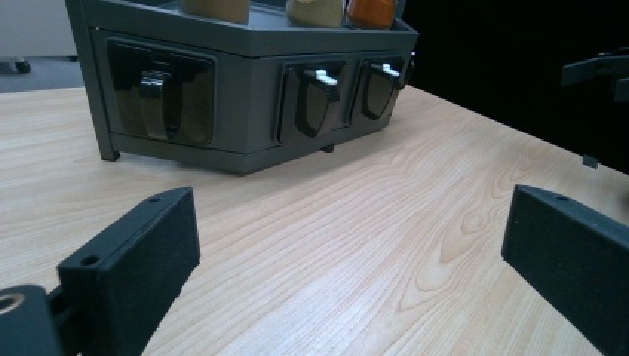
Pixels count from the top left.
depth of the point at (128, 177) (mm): 331
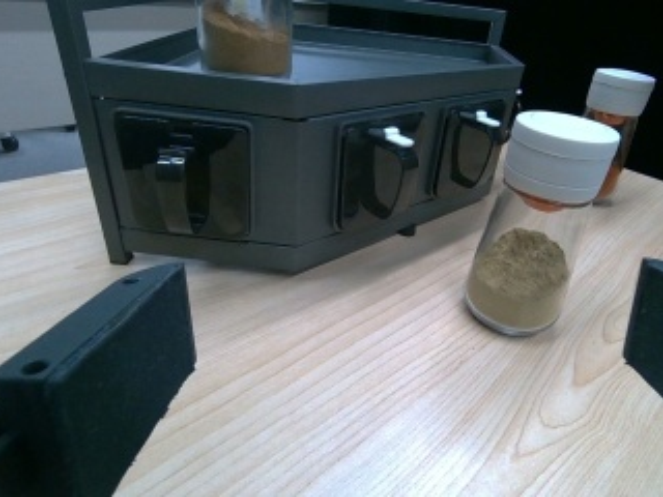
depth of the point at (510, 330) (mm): 317
